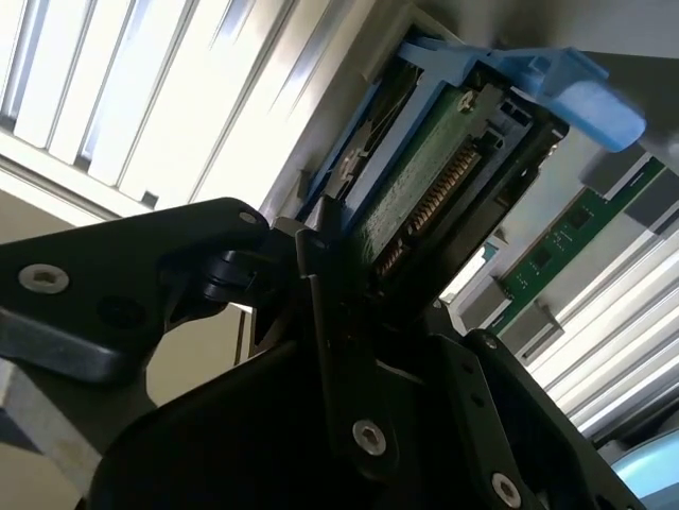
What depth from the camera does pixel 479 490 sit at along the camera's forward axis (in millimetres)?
64

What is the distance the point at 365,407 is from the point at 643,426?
15.48 inches

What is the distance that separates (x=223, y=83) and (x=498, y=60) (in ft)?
0.532

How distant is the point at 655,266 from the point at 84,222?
0.367 m

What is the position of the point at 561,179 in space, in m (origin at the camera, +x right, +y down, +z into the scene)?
(0.126, -0.045, 0.237)

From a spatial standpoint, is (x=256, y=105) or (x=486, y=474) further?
(x=256, y=105)

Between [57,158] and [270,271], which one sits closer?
[270,271]

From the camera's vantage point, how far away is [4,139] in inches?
9.02

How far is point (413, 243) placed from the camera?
10.1cm

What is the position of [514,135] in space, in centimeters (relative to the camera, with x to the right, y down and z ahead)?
(3.7, -2.6, 8.9)

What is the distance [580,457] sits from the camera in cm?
8.4

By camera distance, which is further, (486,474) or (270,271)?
(270,271)

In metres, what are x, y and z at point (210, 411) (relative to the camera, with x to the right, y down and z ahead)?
(-0.020, 0.023, 0.064)

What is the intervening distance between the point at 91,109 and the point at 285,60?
0.108 m

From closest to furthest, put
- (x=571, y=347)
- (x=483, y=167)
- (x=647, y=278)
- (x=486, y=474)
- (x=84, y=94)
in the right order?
(x=486, y=474)
(x=483, y=167)
(x=84, y=94)
(x=647, y=278)
(x=571, y=347)

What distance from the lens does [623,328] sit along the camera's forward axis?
0.985ft

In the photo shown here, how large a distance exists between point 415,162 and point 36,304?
0.090m

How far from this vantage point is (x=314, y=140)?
231 millimetres

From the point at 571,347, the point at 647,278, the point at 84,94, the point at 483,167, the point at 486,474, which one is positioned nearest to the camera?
the point at 486,474

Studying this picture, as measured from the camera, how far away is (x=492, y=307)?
10.02 inches

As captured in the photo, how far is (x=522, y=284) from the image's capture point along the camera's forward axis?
0.252 m

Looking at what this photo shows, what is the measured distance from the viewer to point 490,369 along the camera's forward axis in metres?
0.105

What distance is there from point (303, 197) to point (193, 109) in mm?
74
